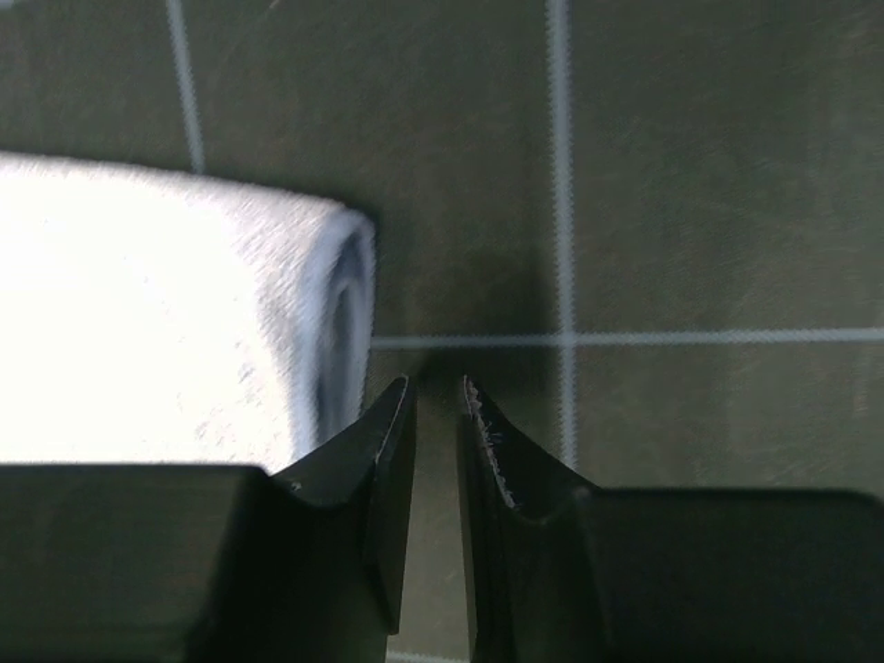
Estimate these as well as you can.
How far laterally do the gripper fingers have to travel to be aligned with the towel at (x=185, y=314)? left 0.066 m
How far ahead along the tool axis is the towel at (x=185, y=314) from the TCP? 0.012 m
